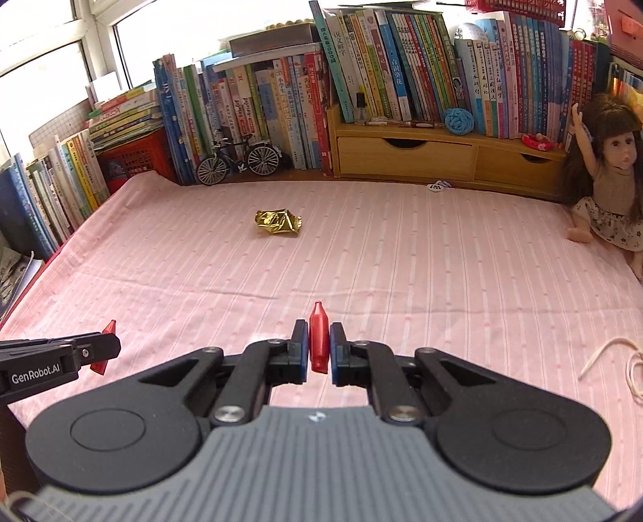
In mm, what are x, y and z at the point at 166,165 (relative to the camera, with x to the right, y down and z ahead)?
(-333, -200, 582)

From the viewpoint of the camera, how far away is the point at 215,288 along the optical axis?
0.35 metres

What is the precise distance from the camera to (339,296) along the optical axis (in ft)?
1.06

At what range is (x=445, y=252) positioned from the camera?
35.4cm

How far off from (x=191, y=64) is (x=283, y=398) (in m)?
0.57

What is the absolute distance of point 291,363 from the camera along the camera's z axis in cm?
9.0

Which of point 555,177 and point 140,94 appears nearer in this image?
point 555,177

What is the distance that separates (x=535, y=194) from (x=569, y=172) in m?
0.09

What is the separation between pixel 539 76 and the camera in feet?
1.07

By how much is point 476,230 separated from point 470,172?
0.14 m

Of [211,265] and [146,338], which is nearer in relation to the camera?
[146,338]

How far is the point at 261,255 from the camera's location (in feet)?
1.28

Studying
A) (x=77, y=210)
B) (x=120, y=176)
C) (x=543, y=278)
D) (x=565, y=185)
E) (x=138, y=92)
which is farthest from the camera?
(x=120, y=176)

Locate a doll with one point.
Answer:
(611, 177)

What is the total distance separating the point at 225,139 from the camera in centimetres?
51.6

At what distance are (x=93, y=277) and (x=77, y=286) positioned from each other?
38 mm

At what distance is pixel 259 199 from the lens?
0.50 m

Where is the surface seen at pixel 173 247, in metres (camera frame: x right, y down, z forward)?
(-0.226, -0.013, 0.432)
